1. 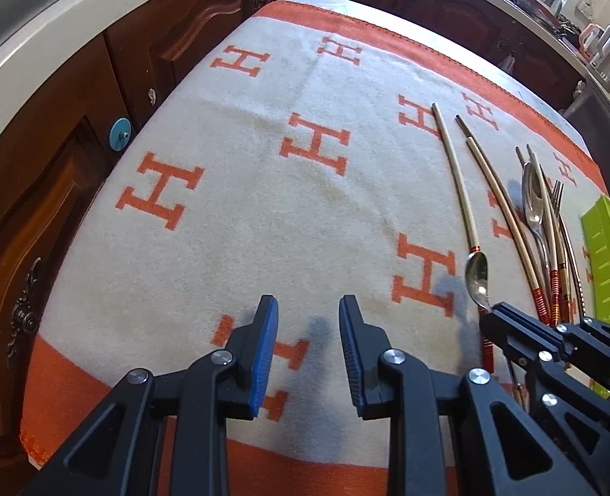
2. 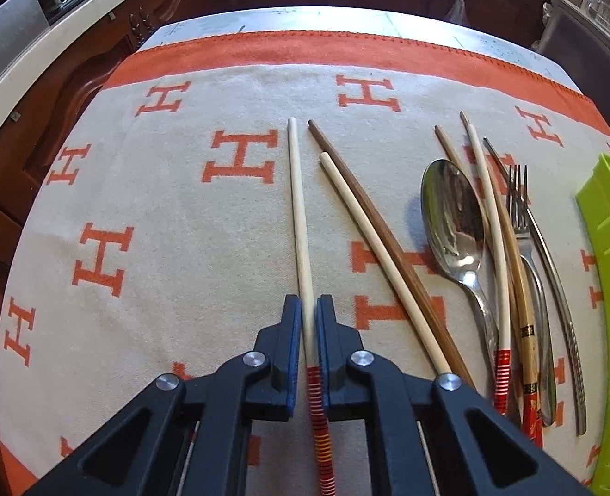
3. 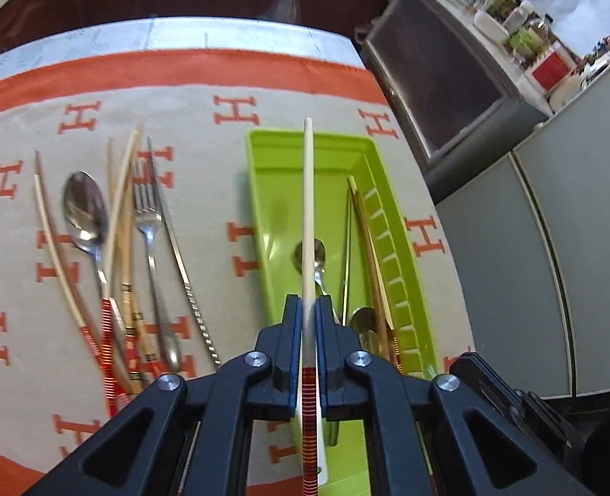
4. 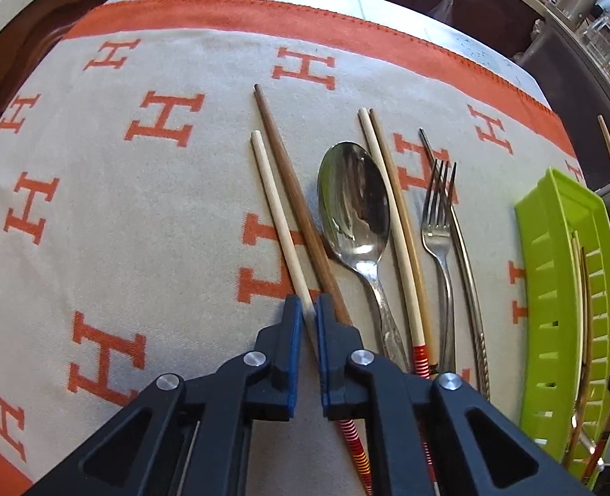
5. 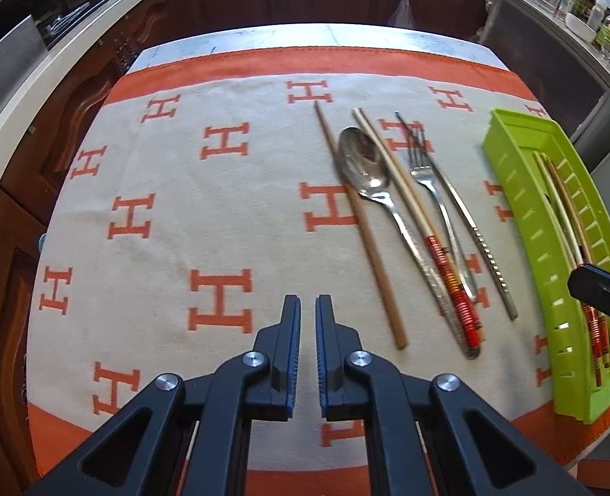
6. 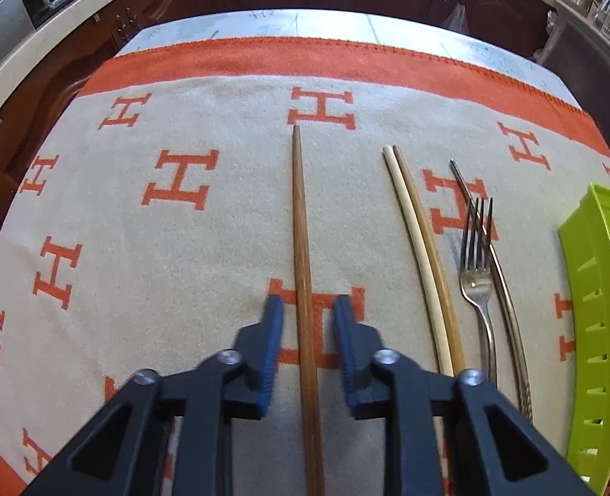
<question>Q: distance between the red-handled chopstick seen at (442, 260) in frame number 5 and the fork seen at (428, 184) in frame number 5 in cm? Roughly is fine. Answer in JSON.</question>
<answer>{"answer_cm": 7}</answer>
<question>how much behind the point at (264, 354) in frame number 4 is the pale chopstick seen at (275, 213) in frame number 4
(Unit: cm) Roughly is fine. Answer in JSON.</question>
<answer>{"answer_cm": 6}</answer>
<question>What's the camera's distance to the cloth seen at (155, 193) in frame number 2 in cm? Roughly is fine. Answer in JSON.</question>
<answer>{"answer_cm": 16}</answer>
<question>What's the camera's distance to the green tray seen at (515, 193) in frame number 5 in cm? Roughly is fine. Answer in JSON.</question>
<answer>{"answer_cm": 20}</answer>
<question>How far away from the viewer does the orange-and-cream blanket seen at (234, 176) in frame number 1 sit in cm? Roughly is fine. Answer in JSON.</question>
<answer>{"answer_cm": 17}</answer>
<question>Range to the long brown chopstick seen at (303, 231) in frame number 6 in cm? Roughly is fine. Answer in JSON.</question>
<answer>{"answer_cm": 14}</answer>
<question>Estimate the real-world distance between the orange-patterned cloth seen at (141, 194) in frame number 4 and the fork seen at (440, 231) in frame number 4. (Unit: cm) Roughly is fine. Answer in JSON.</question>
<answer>{"answer_cm": 17}</answer>
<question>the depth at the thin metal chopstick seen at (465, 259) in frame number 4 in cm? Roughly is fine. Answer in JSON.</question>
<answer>{"answer_cm": 15}</answer>
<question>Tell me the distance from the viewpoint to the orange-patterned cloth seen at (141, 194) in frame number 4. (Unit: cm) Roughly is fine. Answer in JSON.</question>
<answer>{"answer_cm": 13}</answer>
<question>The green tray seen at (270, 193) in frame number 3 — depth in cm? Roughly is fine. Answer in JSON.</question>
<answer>{"answer_cm": 24}</answer>
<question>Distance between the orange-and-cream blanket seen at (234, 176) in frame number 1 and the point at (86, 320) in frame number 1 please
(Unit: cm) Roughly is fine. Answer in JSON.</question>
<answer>{"answer_cm": 12}</answer>
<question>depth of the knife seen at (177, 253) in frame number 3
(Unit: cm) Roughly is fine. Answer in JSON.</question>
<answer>{"answer_cm": 20}</answer>
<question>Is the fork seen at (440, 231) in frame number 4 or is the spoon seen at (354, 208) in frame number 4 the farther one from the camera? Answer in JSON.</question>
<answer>{"answer": "fork"}</answer>
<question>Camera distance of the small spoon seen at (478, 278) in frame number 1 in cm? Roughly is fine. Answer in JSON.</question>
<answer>{"answer_cm": 15}</answer>
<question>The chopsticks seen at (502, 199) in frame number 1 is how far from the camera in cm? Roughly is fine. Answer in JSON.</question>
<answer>{"answer_cm": 20}</answer>
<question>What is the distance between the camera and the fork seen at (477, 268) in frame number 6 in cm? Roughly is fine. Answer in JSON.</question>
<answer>{"answer_cm": 13}</answer>
